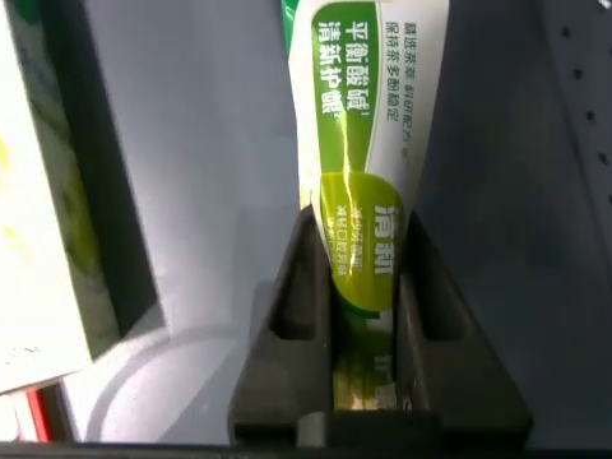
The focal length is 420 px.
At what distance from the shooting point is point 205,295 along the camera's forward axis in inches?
7.35

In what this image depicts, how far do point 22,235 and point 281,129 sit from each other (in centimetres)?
12.0

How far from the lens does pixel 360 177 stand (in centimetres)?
8.6

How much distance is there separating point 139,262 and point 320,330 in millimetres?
129

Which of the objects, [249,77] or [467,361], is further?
[249,77]

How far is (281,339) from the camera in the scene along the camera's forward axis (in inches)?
3.17

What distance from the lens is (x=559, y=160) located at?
0.797ft

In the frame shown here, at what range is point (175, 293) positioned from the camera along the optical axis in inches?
7.29

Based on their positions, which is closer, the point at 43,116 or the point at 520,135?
the point at 43,116

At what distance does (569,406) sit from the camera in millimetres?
229

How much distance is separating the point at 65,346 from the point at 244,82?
0.140 metres

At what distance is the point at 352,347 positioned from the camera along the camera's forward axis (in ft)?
0.307

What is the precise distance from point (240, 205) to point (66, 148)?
0.243 feet

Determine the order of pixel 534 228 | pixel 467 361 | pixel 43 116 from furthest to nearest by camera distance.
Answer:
pixel 534 228, pixel 43 116, pixel 467 361

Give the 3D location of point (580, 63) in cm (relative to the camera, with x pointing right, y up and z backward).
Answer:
(15.6, 9.4, -23.1)

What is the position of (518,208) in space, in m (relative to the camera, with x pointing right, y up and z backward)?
(0.122, 0.012, -0.236)

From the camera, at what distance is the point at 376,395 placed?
3.76 inches

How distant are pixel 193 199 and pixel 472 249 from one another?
0.487ft

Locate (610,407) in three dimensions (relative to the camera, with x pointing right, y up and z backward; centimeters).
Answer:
(17.5, -10.2, -23.3)

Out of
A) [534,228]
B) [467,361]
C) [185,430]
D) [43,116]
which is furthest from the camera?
[534,228]

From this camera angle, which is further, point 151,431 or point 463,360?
point 151,431

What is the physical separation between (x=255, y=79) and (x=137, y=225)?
91 millimetres

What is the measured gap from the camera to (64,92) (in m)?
0.189
